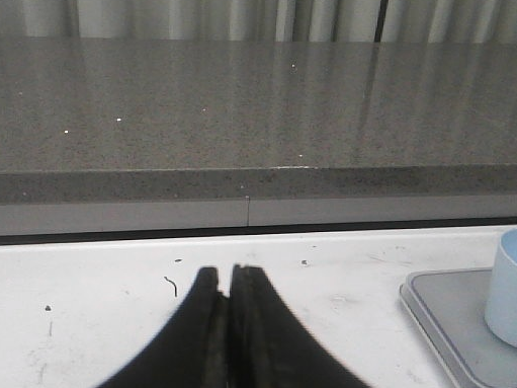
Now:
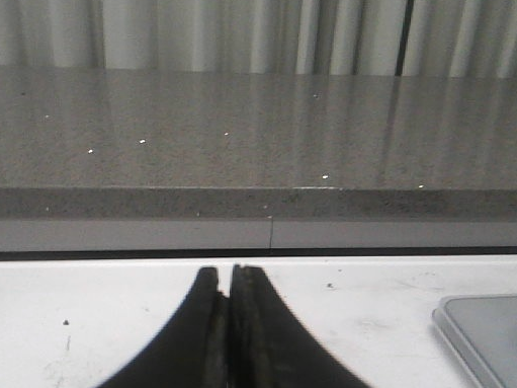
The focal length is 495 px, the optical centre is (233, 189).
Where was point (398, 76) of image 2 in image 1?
[376, 43]
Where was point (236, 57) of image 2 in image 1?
[214, 23]
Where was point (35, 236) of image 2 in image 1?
[14, 220]
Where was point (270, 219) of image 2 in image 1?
[247, 198]
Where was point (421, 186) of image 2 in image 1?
[393, 163]
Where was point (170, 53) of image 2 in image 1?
[146, 19]
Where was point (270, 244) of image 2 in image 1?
[247, 222]
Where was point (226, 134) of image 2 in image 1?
[203, 110]
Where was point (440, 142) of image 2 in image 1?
[414, 115]
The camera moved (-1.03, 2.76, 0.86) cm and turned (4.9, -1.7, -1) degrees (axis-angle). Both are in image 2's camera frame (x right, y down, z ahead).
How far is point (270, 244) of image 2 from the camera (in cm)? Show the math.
Same point in image 1: (247, 222)
Lens distortion: small
With the camera's turn undone = (247, 222) rotated by (-4.9, 1.7, 1) degrees = (261, 265)
Disparity in y = 265 − 244 = 21 px
Pixels from centre = 265 − 189 = 76 px
Depth = (focal length × move down − pixels from centre × move ahead) / disparity = (495 × 2.76 − 76 × 0.86) / 21 = (1366.2 − 65.36) / 21 = 1300.84 / 21 = 61.9 cm
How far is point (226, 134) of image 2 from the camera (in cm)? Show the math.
Same point in image 1: (203, 110)
Lens distortion: small
With the camera's turn undone = (203, 110) rotated by (-4.9, 1.7, 1) degrees = (219, 153)
Disparity in y = 153 − 134 = 19 px
Pixels from centre = 153 − 189 = -36 px
Depth = (focal length × move down − pixels from centre × move ahead) / disparity = (495 × 2.76 − (-36) × 0.86) / 19 = (1366.2 − (-30.96)) / 19 = 1397.16 / 19 = 73.5 cm
